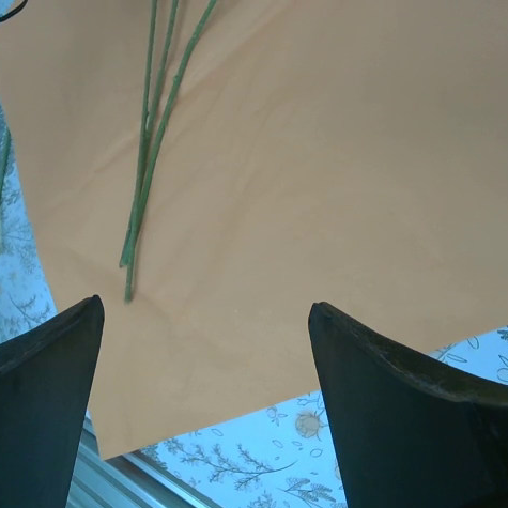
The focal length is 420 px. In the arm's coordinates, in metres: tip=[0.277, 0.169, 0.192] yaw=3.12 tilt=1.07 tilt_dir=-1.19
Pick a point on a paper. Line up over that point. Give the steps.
Paper: at (353, 160)
Where the gripper would land: (355, 298)
Error right in the picture ≈ 0.002 m
Error up in the picture ≈ 0.097 m
Picture right, in the arm's axes = (cos(yaw), sin(yaw)) = (cos(3.12), sin(3.12)) = (-1.000, 0.022)
Picture up, in the arm's axes = (-sin(yaw), cos(yaw)) = (-0.022, -1.000)
Move = error right × picture right + error up × picture up = 0.002 × (-1.000, 0.022) + 0.097 × (-0.022, -1.000) = (-0.004, -0.097) m
New position = tip + move = (0.277, 0.169) + (-0.004, -0.097) = (0.273, 0.072) m
Distance to move = √((-0.004)² + (-0.097)²) = 0.097 m
Already lined up (within 0.02 m)? 0.097 ≥ 0.02, so no
